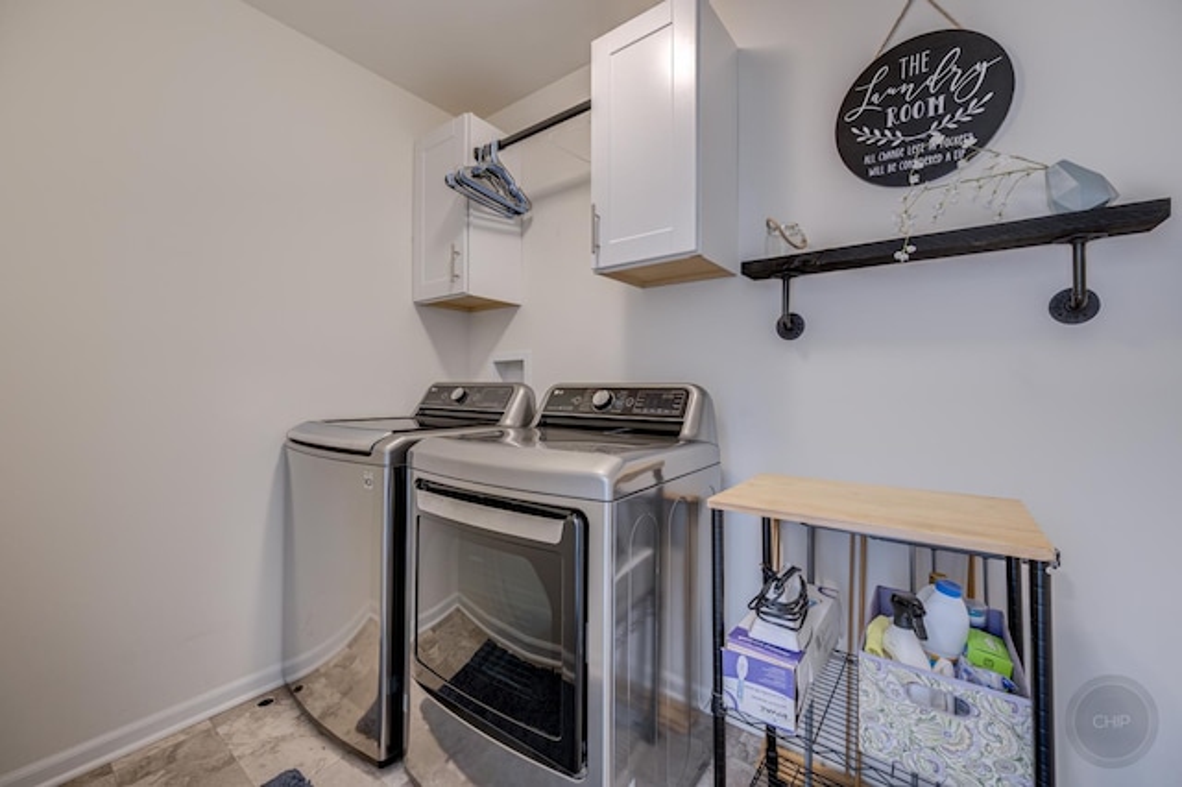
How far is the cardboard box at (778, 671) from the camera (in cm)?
91.6
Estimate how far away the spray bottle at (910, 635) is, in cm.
87.5
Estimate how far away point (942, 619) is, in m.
0.879
